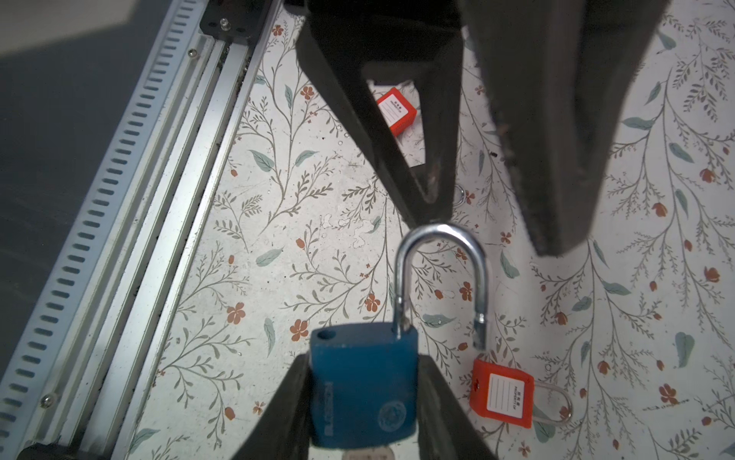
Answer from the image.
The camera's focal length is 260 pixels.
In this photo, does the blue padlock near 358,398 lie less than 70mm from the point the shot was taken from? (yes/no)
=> no
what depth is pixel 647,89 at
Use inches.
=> ~12.4in
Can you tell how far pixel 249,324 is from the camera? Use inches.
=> ~9.7in
